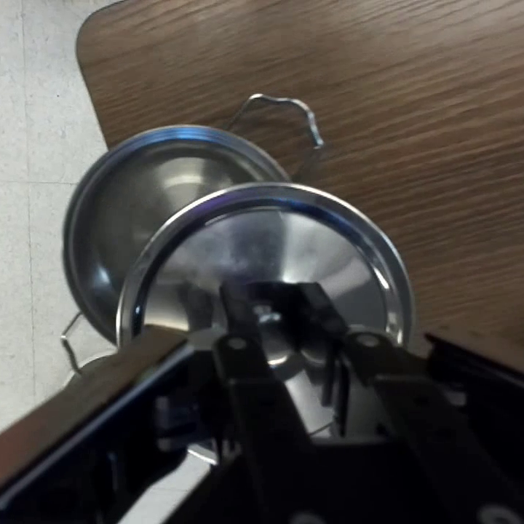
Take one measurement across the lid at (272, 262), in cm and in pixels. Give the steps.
Actual size ≈ 9.3 cm
Opposite edges: (133, 264), (402, 262)
Size in pixels = √((402 - 133)² + (264 - 262)²) = 269 px
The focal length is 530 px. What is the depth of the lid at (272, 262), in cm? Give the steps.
Depth = focal length · actual size / size in pixels = 530 · 9.3 / 269 = 18.3 cm
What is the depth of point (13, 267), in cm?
100.3
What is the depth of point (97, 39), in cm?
22.8
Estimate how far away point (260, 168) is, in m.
0.202
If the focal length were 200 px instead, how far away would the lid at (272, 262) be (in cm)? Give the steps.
Depth = focal length · actual size / size in pixels = 200 · 9.3 / 269 = 6.9 cm
